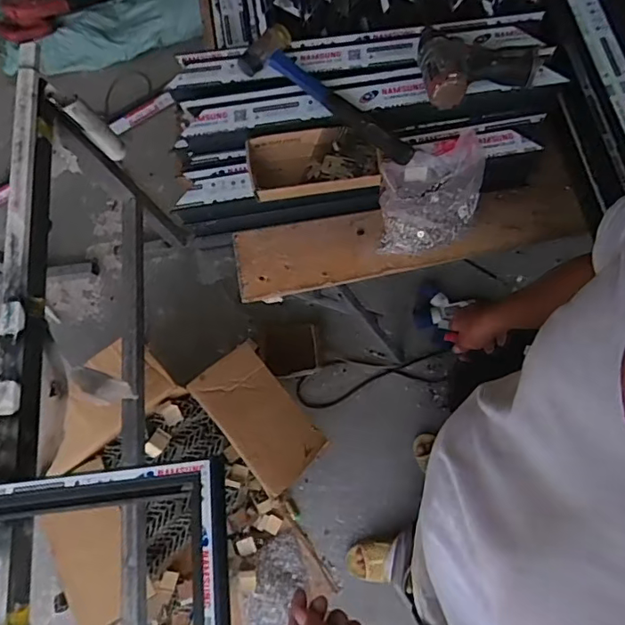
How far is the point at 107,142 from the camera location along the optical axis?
3.526ft

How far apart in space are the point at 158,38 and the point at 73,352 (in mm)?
983

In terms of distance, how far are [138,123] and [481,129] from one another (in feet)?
3.970

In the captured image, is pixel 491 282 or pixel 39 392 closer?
pixel 39 392

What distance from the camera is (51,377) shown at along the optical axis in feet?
2.949

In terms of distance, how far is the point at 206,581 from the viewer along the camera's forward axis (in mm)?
668

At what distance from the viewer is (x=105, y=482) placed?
0.713 metres

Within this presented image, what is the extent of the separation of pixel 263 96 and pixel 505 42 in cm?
35.1

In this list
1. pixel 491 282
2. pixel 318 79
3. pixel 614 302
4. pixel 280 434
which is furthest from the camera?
pixel 491 282

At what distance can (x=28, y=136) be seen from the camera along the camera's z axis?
36.03 inches

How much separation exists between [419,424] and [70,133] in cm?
108.7

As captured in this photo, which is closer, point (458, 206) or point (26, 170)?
point (458, 206)

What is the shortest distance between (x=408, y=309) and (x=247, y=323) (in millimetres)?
473

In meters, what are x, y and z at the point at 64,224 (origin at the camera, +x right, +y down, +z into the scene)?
(-0.740, -0.264, 1.596)

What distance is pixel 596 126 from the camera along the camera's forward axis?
2.428 ft

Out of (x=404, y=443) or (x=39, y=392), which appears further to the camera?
(x=404, y=443)

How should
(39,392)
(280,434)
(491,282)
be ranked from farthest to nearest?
(491,282) → (280,434) → (39,392)

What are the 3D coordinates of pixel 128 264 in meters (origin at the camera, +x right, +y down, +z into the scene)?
(-0.477, -0.125, 1.383)

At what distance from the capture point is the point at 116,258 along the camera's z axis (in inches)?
63.63

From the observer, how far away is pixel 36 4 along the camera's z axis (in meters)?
1.568

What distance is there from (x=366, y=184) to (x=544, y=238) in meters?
0.311

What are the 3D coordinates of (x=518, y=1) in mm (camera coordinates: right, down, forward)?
(302, -456, 736)

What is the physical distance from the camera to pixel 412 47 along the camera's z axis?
2.430ft
